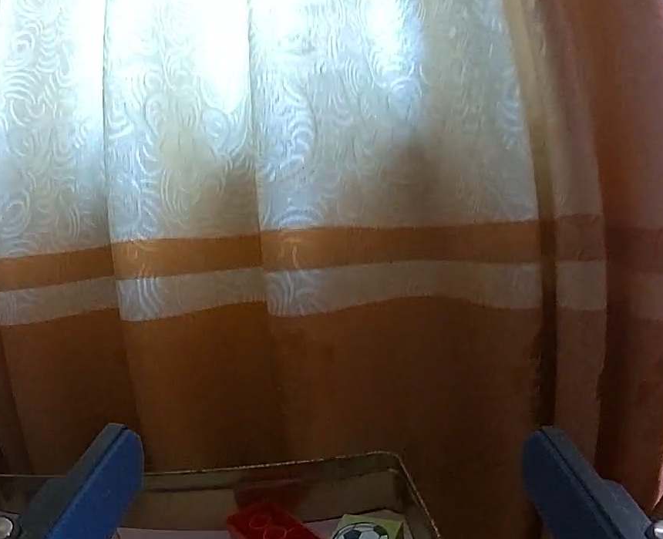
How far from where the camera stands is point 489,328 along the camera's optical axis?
366mm

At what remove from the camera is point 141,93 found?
0.379m

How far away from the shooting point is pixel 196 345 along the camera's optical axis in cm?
40.0

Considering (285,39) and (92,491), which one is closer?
(92,491)

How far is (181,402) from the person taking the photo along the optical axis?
15.28 inches

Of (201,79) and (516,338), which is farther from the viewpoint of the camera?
(201,79)

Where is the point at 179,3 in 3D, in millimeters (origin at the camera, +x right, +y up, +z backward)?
(-143, 254, -383)

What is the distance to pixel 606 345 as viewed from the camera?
0.314 metres

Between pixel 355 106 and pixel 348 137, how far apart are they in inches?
1.34

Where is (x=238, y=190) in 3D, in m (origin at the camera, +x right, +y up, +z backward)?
(-0.089, 0.076, -0.449)

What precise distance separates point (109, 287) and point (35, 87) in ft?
0.746

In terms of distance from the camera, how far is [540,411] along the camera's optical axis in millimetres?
345

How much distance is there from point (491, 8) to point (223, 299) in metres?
0.344

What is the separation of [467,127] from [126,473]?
0.349 m

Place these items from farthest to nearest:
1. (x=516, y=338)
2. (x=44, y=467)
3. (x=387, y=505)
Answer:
(x=44, y=467), (x=516, y=338), (x=387, y=505)

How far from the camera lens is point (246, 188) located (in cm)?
44.9

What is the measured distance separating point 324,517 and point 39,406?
0.325 metres

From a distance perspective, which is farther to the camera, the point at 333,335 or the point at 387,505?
the point at 333,335

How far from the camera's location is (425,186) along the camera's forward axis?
43.4 cm

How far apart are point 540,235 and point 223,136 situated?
298 mm

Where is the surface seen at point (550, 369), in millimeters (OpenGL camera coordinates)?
(174, -78, -344)

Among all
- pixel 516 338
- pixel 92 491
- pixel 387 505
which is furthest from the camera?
pixel 516 338

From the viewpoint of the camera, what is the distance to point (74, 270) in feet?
1.416
